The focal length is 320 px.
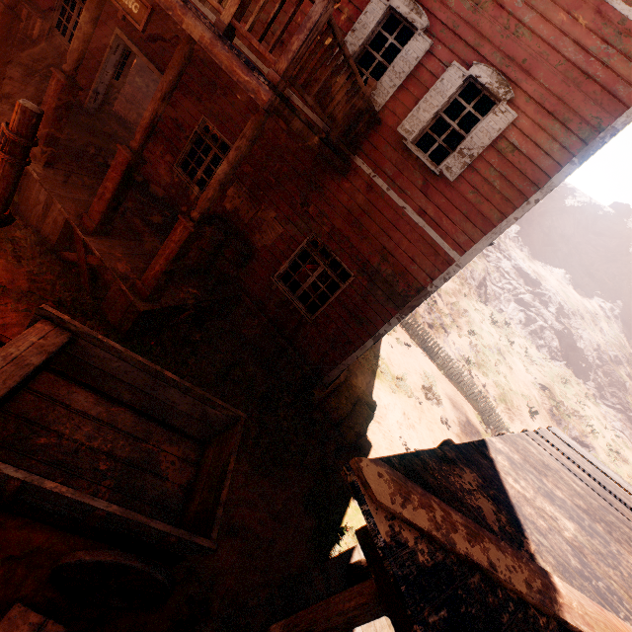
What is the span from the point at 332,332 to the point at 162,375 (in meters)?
4.05

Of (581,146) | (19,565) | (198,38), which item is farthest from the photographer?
(581,146)

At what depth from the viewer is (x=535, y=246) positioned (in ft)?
159

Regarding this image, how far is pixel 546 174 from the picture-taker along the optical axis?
211 inches

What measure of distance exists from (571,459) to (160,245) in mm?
9351

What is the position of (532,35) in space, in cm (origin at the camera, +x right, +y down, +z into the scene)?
(353, -457, 514)

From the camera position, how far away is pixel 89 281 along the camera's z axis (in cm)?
592

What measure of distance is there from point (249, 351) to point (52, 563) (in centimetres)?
524

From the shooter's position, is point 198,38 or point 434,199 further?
point 434,199

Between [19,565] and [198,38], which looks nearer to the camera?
[19,565]

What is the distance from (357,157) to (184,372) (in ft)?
18.3

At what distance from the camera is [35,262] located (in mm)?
5688

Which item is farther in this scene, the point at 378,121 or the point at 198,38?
the point at 378,121

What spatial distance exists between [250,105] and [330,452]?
26.4 feet

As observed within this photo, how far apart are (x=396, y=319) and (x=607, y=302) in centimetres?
5882

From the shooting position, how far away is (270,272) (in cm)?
763

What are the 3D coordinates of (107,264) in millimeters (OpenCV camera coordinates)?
(-3612, -897, 5465)

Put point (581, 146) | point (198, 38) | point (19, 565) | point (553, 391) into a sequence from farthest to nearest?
point (553, 391), point (581, 146), point (198, 38), point (19, 565)

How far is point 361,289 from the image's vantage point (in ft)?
22.5

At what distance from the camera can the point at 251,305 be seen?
786 centimetres

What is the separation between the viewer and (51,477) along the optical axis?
3066 mm

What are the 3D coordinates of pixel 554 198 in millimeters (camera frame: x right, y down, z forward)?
(39315, -19291, 52094)

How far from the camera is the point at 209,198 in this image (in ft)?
15.6
